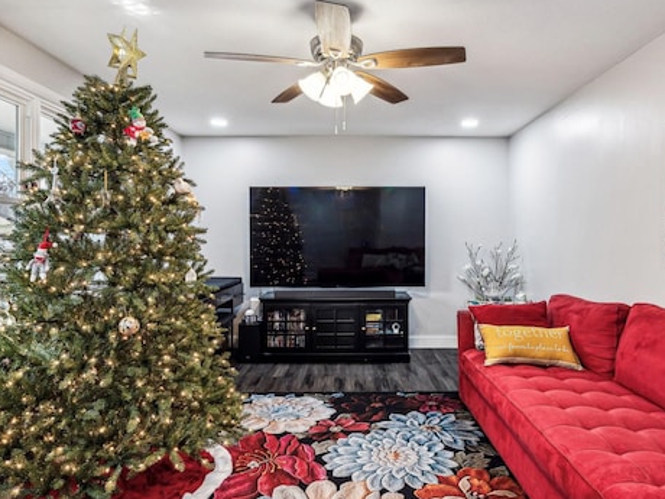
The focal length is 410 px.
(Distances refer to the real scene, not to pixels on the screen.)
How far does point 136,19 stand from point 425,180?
3373 mm

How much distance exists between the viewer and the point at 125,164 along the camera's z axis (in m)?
2.09

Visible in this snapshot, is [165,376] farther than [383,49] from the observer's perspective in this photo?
No

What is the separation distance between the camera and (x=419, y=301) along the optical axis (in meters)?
4.80

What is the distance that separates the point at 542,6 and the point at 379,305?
9.95ft

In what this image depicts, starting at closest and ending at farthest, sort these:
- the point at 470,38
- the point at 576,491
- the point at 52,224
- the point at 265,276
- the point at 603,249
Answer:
the point at 576,491, the point at 52,224, the point at 470,38, the point at 603,249, the point at 265,276

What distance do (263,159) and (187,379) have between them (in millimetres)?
3143

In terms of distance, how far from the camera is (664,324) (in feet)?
6.64

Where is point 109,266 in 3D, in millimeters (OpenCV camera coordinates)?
(-1092, 84, 2052)

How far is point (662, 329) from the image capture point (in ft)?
6.61

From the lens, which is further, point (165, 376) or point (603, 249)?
point (603, 249)

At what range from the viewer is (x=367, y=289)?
15.6ft

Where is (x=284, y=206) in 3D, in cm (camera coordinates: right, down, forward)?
(-54, -50, 467)

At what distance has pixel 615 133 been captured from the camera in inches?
109

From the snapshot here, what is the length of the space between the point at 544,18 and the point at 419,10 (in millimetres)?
697

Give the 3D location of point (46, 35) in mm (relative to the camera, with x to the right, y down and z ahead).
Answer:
(-1701, -1281, 2495)

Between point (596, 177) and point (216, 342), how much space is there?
9.73ft

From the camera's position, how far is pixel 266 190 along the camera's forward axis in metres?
4.69

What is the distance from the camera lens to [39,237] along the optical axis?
200cm

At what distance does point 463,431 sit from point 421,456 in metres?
0.44

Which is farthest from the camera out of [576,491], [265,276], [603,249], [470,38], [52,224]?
[265,276]

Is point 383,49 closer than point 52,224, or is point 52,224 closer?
point 52,224

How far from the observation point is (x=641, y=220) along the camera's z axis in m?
2.53
